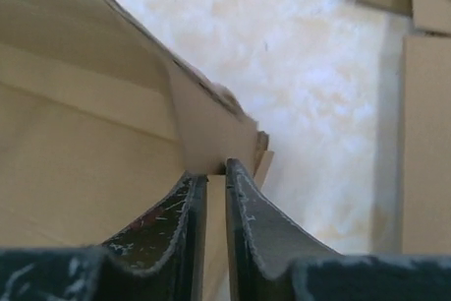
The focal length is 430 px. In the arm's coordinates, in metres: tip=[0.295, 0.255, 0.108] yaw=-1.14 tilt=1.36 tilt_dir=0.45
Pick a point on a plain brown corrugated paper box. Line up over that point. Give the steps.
Plain brown corrugated paper box: pixel (27, 150)
Where the gripper would land: (218, 173)
Gap right in the picture ≈ -0.122 m
Gap up in the picture ≈ 0.044 m
Picture right, in the arm's axes = (cos(yaw), sin(yaw)) = (cos(-1.14), sin(-1.14)) = (0.418, -0.909)
Picture up, in the arm's axes = (-sin(yaw), cos(yaw)) = (0.909, 0.418)
Move = gap right × picture right + gap up × picture up = -0.122 × (0.418, -0.909) + 0.044 × (0.909, 0.418) = (-0.011, 0.129) m
New position = tip + move = (0.295, 0.255) + (-0.011, 0.129) = (0.284, 0.384) m
Length of the move = √((-0.011)² + 0.129²) = 0.129 m
Lined up before the move (within 0.02 m)? 0.129 ≥ 0.02, so no
